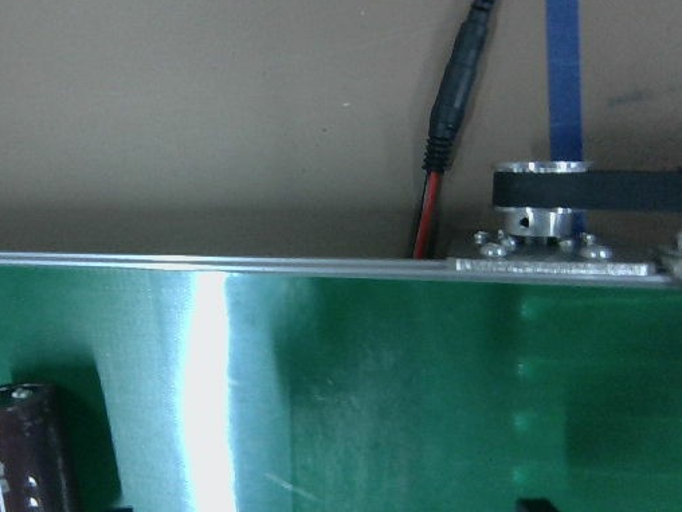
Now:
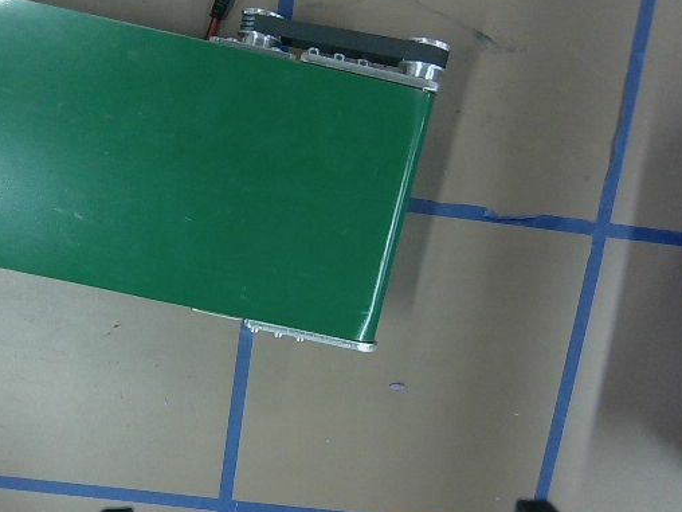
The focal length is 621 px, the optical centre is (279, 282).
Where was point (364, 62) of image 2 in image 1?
out of view
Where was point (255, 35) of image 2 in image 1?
[529, 215]
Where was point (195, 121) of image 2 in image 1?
[444, 425]
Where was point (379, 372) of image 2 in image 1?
out of view
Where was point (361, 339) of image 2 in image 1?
out of view
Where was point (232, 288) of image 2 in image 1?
out of view
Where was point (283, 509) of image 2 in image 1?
out of view
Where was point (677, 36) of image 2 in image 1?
out of view
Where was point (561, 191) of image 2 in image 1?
out of view
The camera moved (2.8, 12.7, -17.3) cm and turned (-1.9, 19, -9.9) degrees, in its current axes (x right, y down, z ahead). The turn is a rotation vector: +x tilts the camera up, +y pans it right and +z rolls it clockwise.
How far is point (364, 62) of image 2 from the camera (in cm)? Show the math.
Match in image 1: out of view, so can't triangulate
Estimated depth ≈ 35.0 cm
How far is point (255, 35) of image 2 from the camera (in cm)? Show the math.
Match in image 1: (529, 215)
Lens distortion: small
With the camera's turn undone = (529, 215) rotated by (1.9, -19, 9.9) degrees = (321, 224)
Parallax in y = 224 − 35 = 189 px
Pixels from centre = 224 − 282 = -58 px
Depth = (focal length × move down − pixels from centre × move ahead) / parallax = (621 × 12.7 − (-58) × (-17.3)) / 189 = (7886.7 − 1003.4) / 189 = 6883.3 / 189 = 36.4 cm
